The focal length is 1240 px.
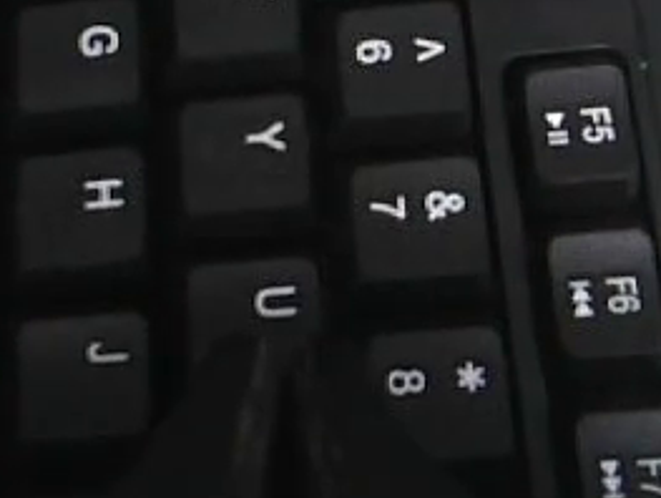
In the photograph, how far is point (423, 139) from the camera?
14.0 cm

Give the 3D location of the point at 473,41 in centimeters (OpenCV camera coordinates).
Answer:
(1.7, -2.4, 14.3)

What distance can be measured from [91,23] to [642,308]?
7.0cm

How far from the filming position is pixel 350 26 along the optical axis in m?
0.142

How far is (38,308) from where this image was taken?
138 millimetres

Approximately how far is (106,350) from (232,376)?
33 millimetres

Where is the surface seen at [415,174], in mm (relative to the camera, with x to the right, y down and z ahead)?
(9, -8, 137)

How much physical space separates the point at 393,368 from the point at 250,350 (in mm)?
25

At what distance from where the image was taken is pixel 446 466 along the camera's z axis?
132 mm

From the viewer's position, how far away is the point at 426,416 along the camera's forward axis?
13.2 cm

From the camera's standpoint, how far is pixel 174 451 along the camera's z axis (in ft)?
0.302

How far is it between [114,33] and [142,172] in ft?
0.057

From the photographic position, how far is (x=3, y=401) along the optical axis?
0.136m

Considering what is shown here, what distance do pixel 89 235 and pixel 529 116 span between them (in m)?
0.051

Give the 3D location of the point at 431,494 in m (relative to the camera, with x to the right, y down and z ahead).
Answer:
(0.007, 0.017, 0.088)

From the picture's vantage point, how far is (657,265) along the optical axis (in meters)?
0.137

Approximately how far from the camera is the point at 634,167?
0.137 m

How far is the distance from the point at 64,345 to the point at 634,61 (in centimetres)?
7.1
